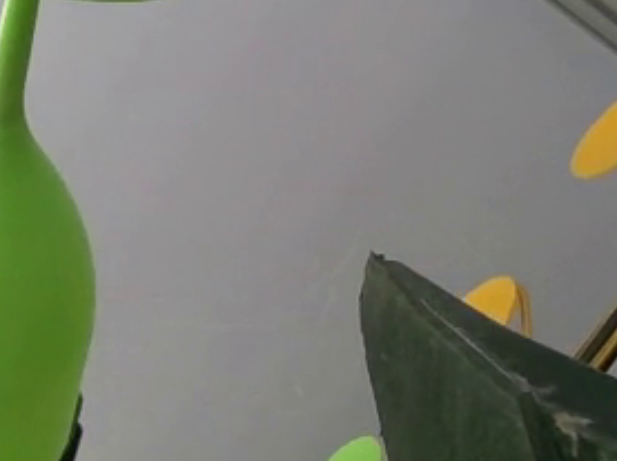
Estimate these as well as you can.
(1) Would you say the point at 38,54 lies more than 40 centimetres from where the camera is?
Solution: yes
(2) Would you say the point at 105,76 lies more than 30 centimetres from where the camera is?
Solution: yes
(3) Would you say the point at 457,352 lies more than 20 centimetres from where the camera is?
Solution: no
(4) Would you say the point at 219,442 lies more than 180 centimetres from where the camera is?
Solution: no
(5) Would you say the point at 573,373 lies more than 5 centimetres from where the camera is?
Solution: yes
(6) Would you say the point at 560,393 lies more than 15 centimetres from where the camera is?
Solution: no
